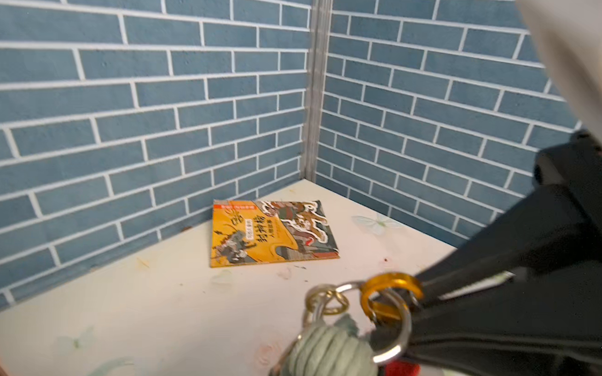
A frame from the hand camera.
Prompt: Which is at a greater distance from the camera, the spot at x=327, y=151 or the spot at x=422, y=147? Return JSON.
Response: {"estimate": "spot at x=327, y=151"}

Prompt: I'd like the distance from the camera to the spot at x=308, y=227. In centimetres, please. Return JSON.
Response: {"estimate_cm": 61.8}

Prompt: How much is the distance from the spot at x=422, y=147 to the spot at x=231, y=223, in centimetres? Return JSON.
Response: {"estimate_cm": 42.4}

